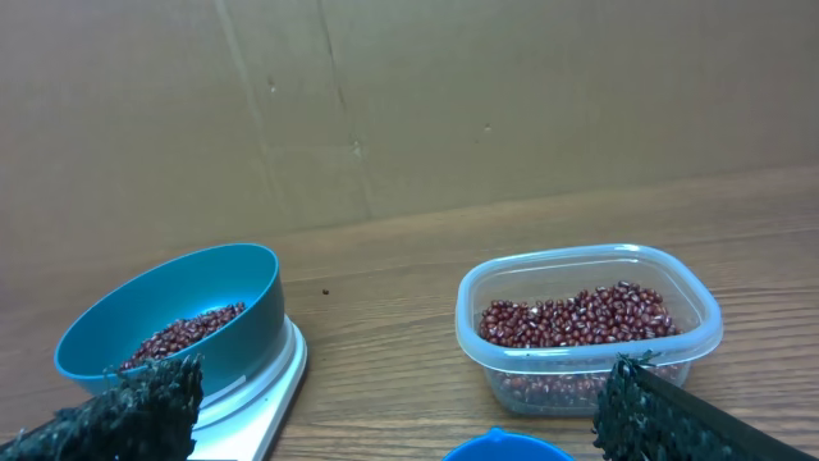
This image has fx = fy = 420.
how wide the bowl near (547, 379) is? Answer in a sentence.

The real-world width of the bowl near (547, 379) is close to 15.0 cm.

